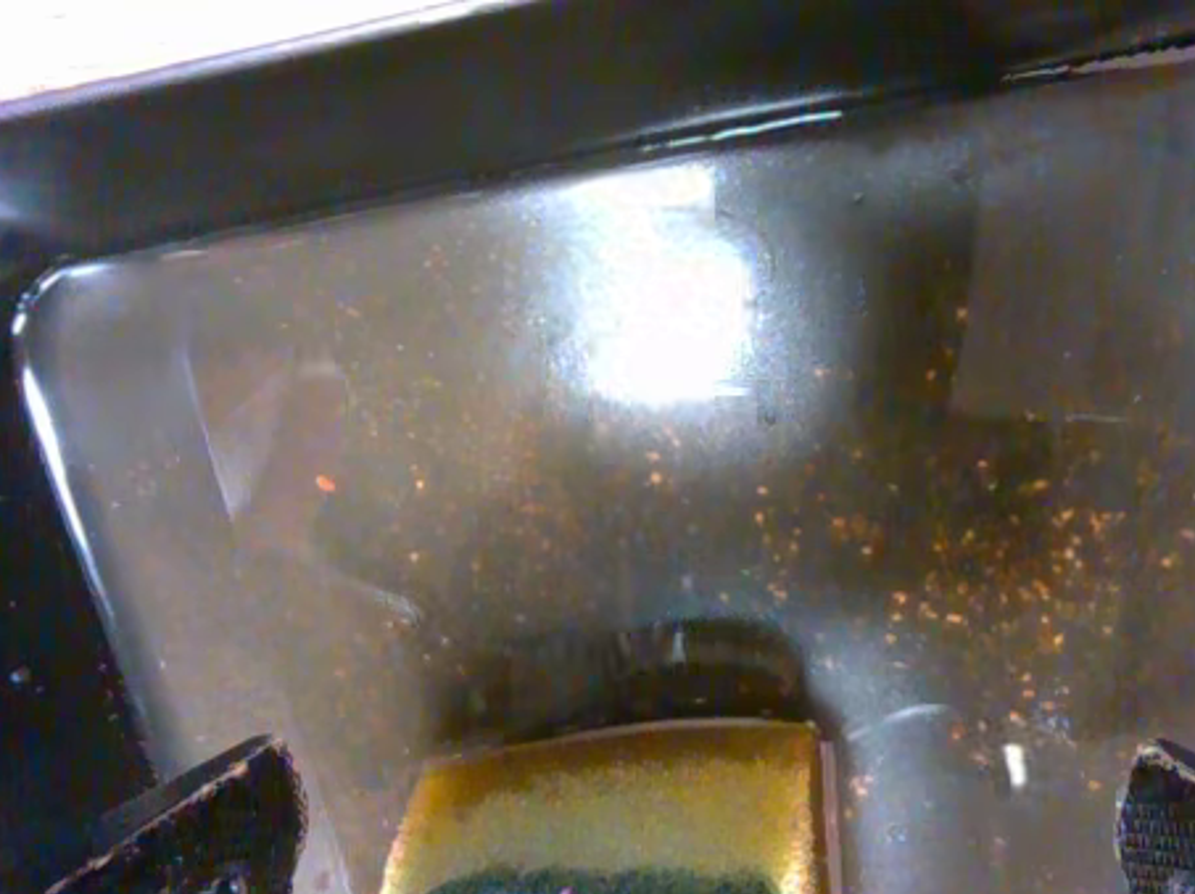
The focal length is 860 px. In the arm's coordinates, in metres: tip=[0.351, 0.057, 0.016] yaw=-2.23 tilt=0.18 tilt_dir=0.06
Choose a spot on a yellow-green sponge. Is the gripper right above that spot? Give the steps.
Yellow-green sponge: pixel (613, 842)
Going straight down, the gripper lands at: (720, 712)
Gap right in the picture ≈ -0.011 m
Gap up in the picture ≈ -0.010 m
Picture right, in the arm's axes = (cos(yaw), sin(yaw)) = (cos(-2.23), sin(-2.23)) = (-0.612, -0.790)
Picture up, in the arm's axes = (-sin(yaw), cos(yaw)) = (0.790, -0.612)
Move = gap right × picture right + gap up × picture up = -0.011 × (-0.612, -0.790) + (-0.010) × (0.790, -0.612) = (-0.001, 0.015) m
Goal = tip + move = (0.351, 0.057) + (-0.001, 0.015) = (0.350, 0.072) m
Length of the move = √((-0.001)² + 0.015²) = 0.015 m
Lined up (within 0.02 m)? 0.015 < 0.02, so yes
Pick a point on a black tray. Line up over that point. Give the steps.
Black tray: pixel (716, 396)
Going straight down, the gripper lands at: (720, 712)
Gap right in the picture ≈ -0.002 m
Gap up in the picture ≈ 0.039 m
Picture right, in the arm's axes = (cos(yaw), sin(yaw)) = (cos(-2.23), sin(-2.23)) = (-0.612, -0.790)
Picture up, in the arm's axes = (-sin(yaw), cos(yaw)) = (0.790, -0.612)
Move = gap right × picture right + gap up × picture up = -0.002 × (-0.612, -0.790) + 0.039 × (0.790, -0.612) = (0.032, -0.022) m
Goal = tip + move = (0.351, 0.057) + (0.032, -0.022) = (0.383, 0.035) m
Length of the move = √(0.032² + (-0.022)²) = 0.039 m
Lined up already (within 0.02 m)? 0.039 ≥ 0.02, so no
